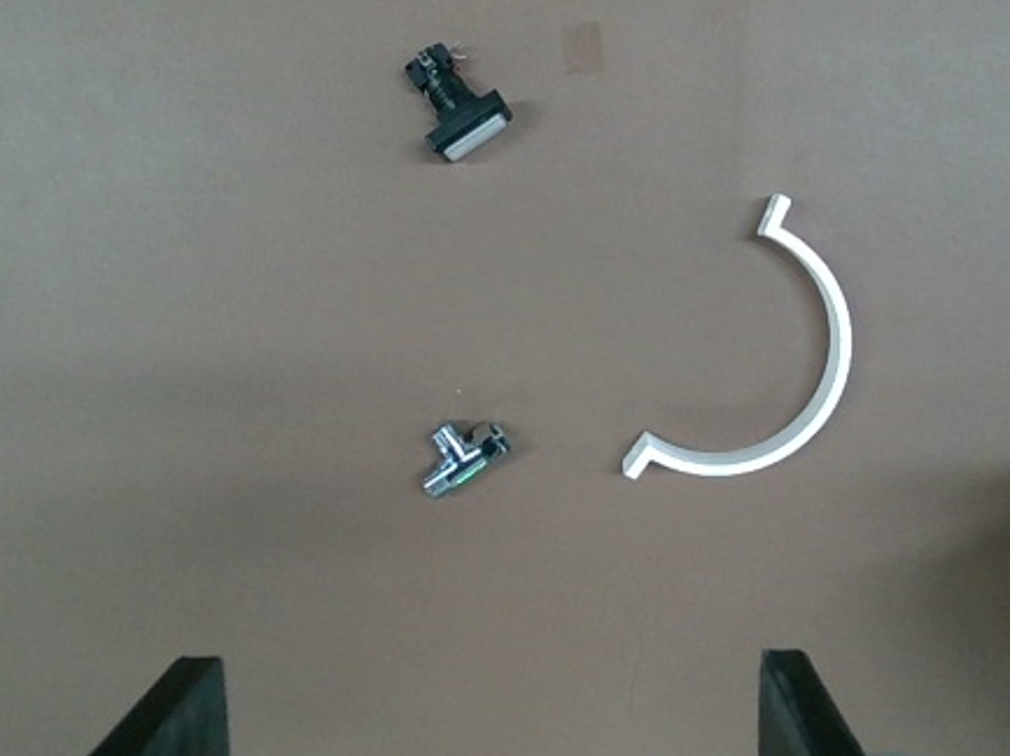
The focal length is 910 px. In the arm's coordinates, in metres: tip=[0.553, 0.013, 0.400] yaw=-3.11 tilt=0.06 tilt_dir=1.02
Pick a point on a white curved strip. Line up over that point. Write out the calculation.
White curved strip: at (712, 463)
Going straight down, the gripper lands at: (560, 342)
Error right in the image ≈ 0.094 m
Error up in the image ≈ -0.074 m
Image right, in the arm's axes = (cos(yaw), sin(yaw)) = (cos(-3.11), sin(-3.11)) = (-1.000, -0.032)
Image up, in the arm's axes = (-sin(yaw), cos(yaw)) = (0.032, -1.000)
Move = error right × image right + error up × image up = 0.094 × (-1.000, -0.032) + (-0.074) × (0.032, -1.000) = (-0.096, 0.071) m
New position = tip + move = (0.553, 0.013) + (-0.096, 0.071) = (0.457, 0.084) m
Distance to move = √((-0.096)² + 0.071²) = 0.119 m
Lined up before the move (within 0.02 m)? 0.119 ≥ 0.02, so no
